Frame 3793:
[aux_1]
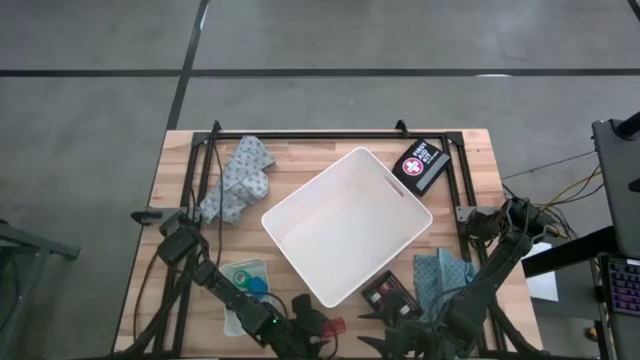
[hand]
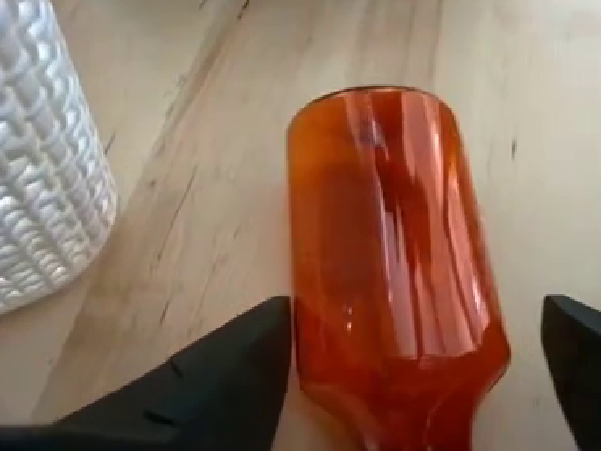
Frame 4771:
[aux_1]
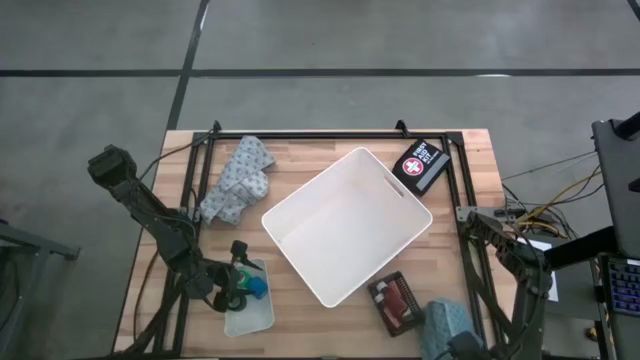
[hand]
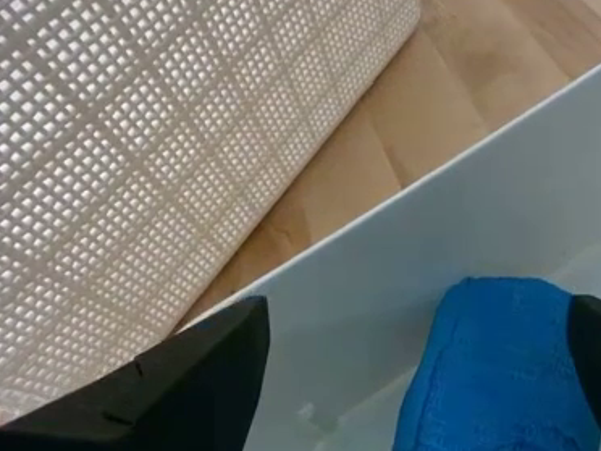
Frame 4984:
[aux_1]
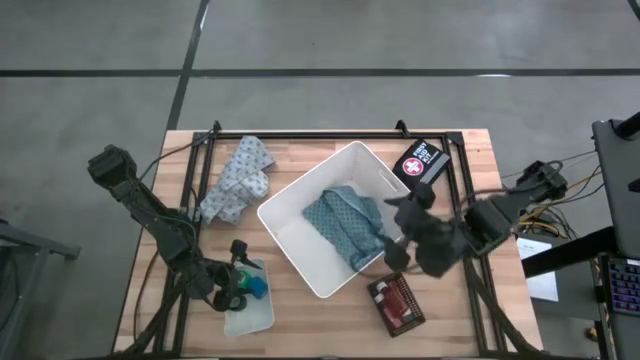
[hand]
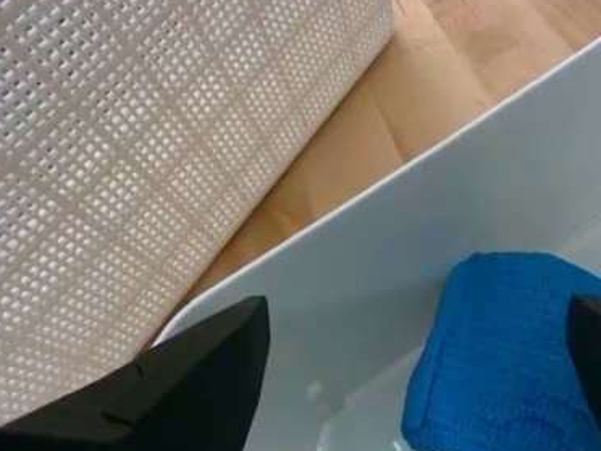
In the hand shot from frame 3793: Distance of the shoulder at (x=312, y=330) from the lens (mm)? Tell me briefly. 100 millimetres, roughly.
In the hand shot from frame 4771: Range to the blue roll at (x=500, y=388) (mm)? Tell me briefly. Close to 122 millimetres.
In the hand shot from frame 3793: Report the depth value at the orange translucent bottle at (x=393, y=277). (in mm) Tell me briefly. The depth is 95 millimetres.
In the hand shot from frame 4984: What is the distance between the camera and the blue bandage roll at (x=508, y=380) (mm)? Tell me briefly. The camera is 118 millimetres from the blue bandage roll at (x=508, y=380).
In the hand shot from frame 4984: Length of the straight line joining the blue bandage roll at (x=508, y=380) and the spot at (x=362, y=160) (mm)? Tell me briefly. The distance is about 128 millimetres.
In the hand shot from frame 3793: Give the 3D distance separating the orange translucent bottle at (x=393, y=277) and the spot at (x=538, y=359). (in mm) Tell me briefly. That's roughly 53 millimetres.
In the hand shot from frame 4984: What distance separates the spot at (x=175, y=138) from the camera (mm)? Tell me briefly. The camera is 180 millimetres from the spot at (x=175, y=138).
